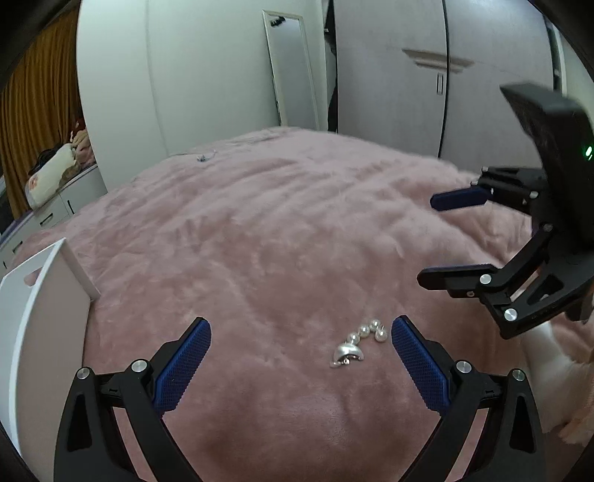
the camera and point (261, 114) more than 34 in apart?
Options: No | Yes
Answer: Yes
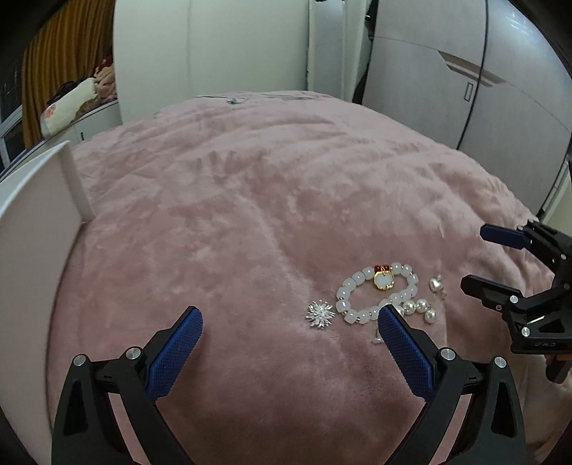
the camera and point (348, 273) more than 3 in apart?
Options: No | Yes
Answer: Yes
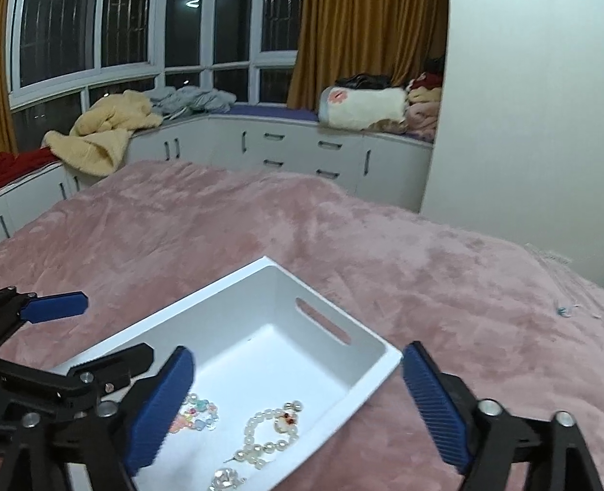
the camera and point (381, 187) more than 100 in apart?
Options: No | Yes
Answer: No
